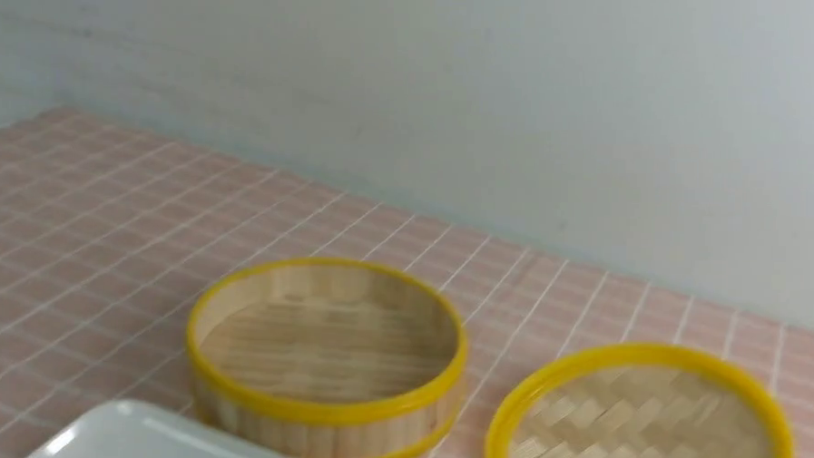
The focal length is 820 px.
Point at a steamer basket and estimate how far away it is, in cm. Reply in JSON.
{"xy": [328, 345], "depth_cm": 71.7}
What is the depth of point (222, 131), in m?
1.08
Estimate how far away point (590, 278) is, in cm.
91.8
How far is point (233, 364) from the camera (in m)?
0.68
